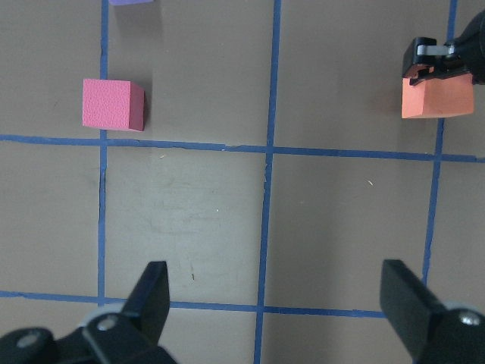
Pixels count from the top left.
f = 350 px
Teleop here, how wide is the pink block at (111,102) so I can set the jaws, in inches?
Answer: roughly 3.0 in
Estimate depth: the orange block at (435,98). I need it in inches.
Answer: roughly 16.8 in
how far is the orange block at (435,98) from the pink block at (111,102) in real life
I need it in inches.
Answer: roughly 15.7 in
